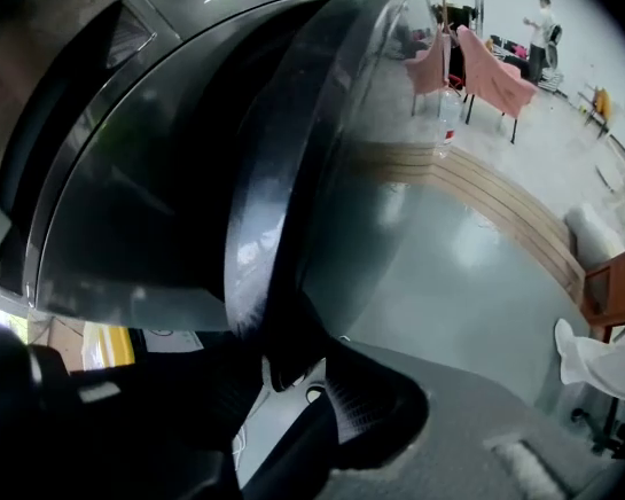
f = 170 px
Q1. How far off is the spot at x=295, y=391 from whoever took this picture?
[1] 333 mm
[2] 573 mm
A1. [2] 573 mm

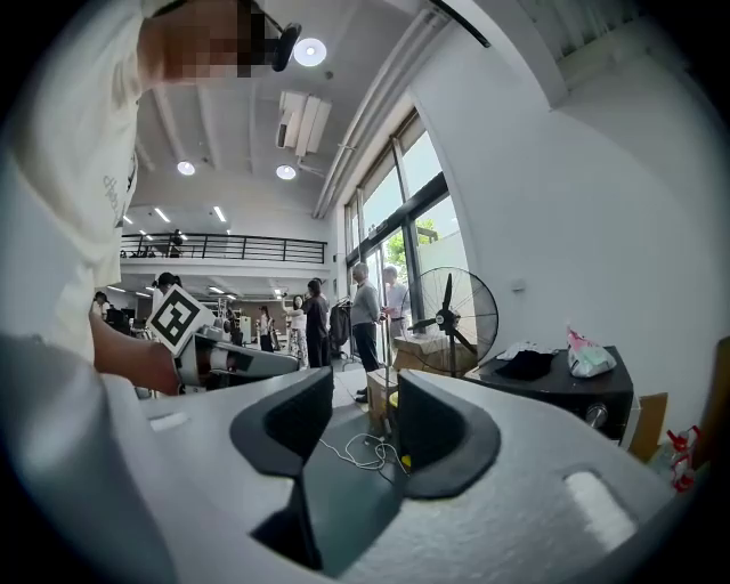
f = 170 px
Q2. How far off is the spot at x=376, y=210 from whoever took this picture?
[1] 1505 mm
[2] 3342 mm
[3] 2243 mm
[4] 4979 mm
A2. [2] 3342 mm

